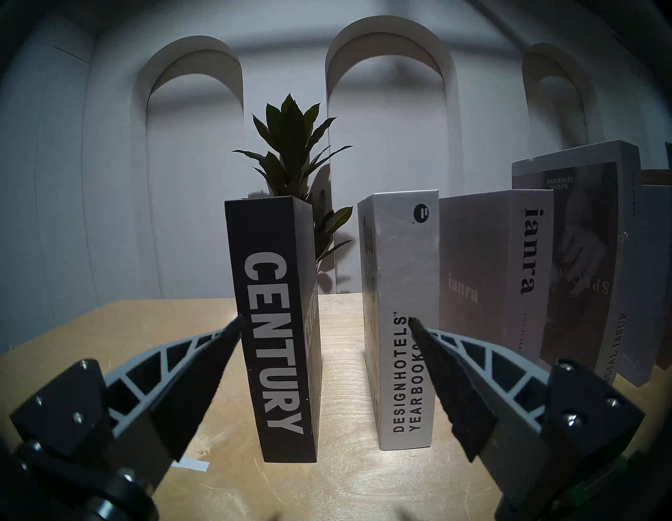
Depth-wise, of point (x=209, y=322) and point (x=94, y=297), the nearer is point (x=209, y=322).
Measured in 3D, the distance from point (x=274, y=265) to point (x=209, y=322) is forty-three centimetres.
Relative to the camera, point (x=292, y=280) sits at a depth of seventeen centimetres.
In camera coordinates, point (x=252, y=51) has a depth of one hundred thirty-six centimetres.
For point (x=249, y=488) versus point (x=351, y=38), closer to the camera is point (x=249, y=488).
